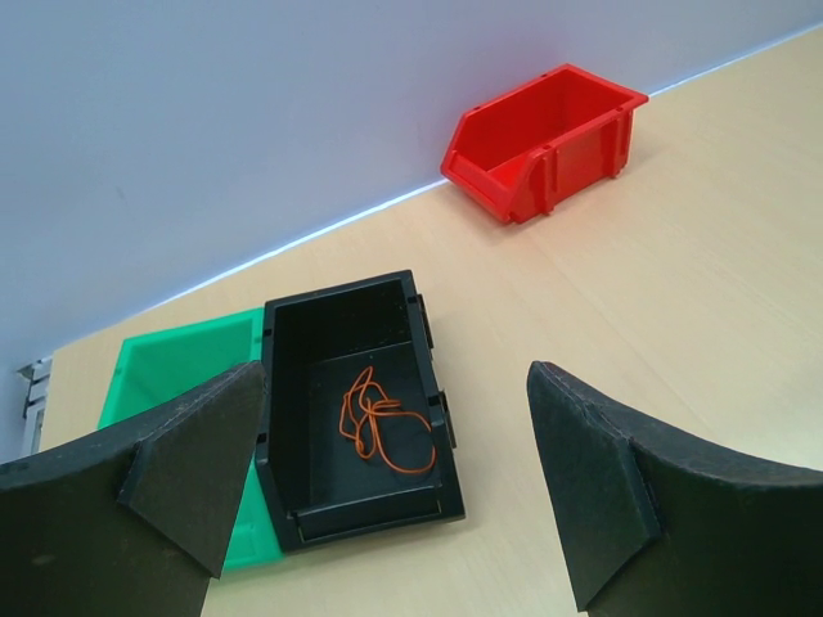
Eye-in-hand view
### Determine whether the red bin at <542, 170> is down or up from the black plastic bin at <313, 474> in the image.
up

### in the frame, does the black plastic bin at <313, 474> sit left or right of the red bin at <542, 170>?
left

